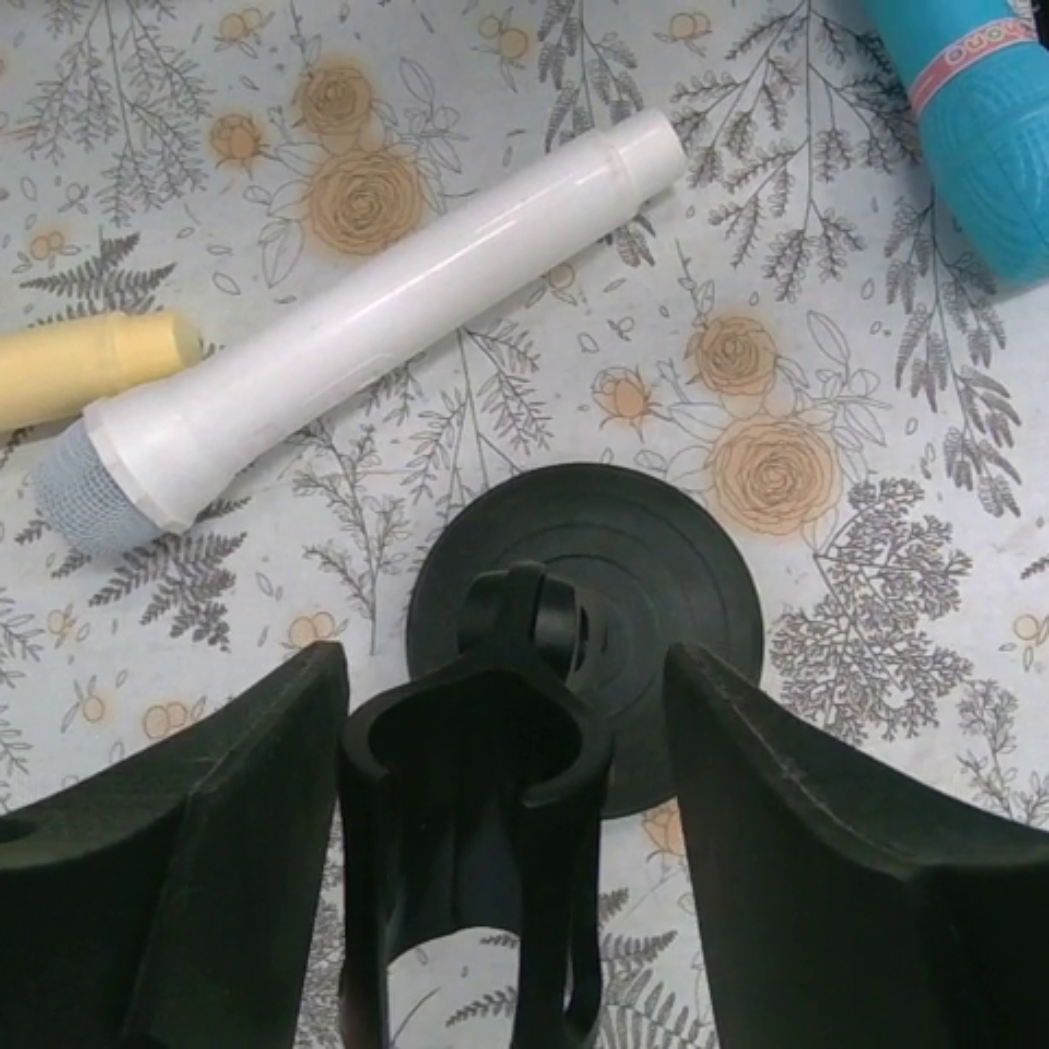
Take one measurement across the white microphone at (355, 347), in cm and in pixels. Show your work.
Physical size ≈ 22.9 cm
Endpoints: (44, 518), (682, 168)
Apparent size = √((682 - 44)² + (518 - 168)²) = 728 px
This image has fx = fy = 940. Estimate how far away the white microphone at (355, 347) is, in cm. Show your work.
Depth = focal length × physical size / apparent size = 940 × 22.9 / 728 = 29.6 cm
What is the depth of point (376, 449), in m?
0.323
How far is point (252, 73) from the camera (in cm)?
34.5
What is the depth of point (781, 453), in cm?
30.6
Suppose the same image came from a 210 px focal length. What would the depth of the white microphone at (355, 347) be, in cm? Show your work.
Depth = focal length × physical size / apparent size = 210 × 22.9 / 728 = 6.6 cm
